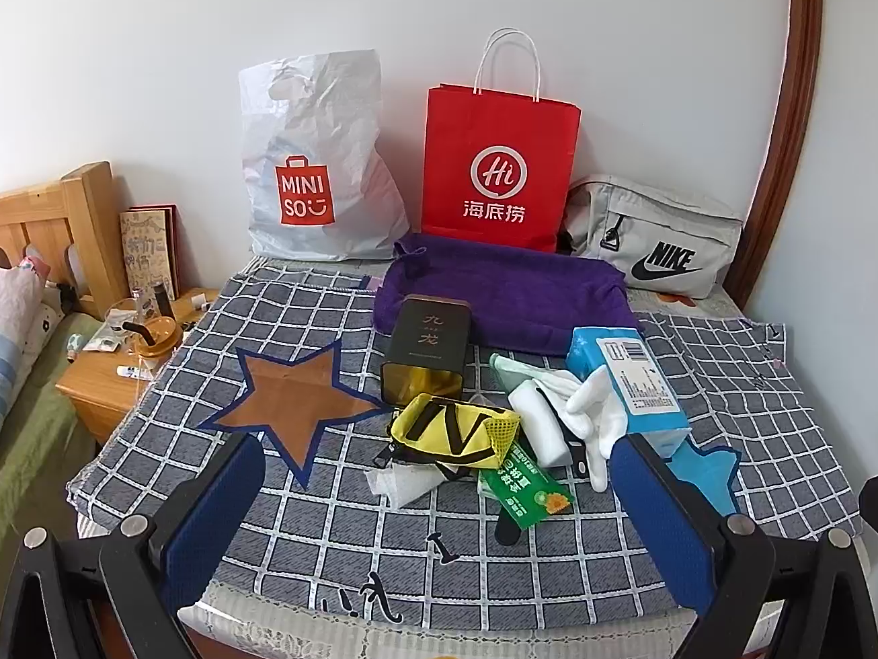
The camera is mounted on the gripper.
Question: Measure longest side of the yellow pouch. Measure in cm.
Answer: close to 10.5 cm

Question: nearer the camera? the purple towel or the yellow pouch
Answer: The yellow pouch is the nearer one.

